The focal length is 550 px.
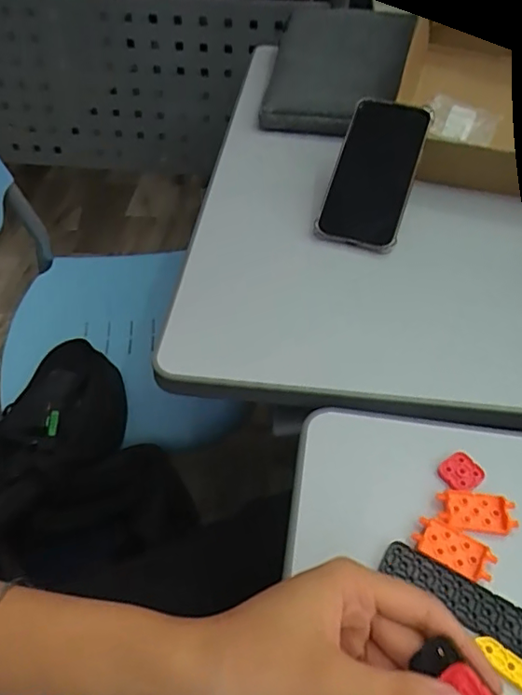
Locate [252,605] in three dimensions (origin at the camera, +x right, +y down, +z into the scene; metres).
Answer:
(-0.004, 0.128, 0.276)

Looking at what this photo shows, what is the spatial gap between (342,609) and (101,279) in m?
0.817

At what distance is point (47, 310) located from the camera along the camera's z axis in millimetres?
1023

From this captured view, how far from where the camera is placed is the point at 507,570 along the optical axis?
13.31 inches

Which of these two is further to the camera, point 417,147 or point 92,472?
point 92,472

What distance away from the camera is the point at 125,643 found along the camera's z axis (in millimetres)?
269

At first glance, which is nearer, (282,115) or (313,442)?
(313,442)

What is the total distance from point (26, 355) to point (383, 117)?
80.6cm

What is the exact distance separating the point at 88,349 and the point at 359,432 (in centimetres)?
46.9

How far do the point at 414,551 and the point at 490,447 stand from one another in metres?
0.105

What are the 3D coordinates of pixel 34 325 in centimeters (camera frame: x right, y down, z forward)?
(-42.6, -4.1, 104.4)

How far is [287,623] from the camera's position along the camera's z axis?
262 millimetres

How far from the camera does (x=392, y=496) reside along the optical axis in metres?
0.386

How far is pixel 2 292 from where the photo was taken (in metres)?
1.514

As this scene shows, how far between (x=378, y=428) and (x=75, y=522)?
44.4 centimetres

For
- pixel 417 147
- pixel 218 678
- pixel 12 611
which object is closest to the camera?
pixel 218 678

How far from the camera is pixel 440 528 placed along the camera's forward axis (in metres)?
0.352

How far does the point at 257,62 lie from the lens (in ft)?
2.974

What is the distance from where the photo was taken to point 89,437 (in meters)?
0.752

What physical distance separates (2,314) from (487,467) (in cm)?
128.9

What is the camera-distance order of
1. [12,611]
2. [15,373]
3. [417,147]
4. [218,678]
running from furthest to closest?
1. [15,373]
2. [417,147]
3. [12,611]
4. [218,678]

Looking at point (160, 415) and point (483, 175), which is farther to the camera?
point (160, 415)

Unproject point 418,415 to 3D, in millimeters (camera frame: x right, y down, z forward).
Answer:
(119, 52, 417)
